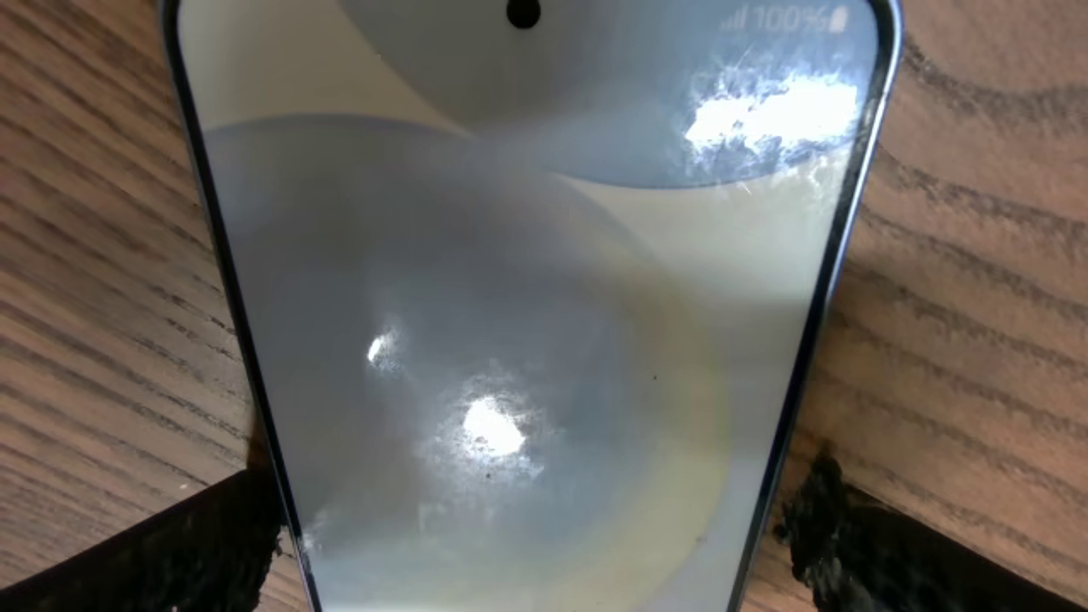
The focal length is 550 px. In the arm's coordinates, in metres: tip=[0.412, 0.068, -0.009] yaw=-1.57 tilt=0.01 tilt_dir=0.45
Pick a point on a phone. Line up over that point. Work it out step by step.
Phone: pixel (531, 189)
Where the gripper would land: (540, 502)
Gap right in the image ≈ -0.001 m
Gap up in the image ≈ 0.055 m
Image right, in the arm's axes = (cos(yaw), sin(yaw)) = (cos(-1.57), sin(-1.57)) = (0.001, -1.000)
Image up, in the arm's axes = (-sin(yaw), cos(yaw)) = (1.000, 0.001)
Move = gap right × image right + gap up × image up = -0.001 × (0.001, -1.000) + 0.055 × (1.000, 0.001) = (0.055, 0.001) m
New position = tip + move = (0.412, 0.068) + (0.055, 0.001) = (0.467, 0.069) m
Length of the move = √(0.055² + 0.001²) = 0.055 m
Already lined up (within 0.02 m)? 0.055 ≥ 0.02, so no
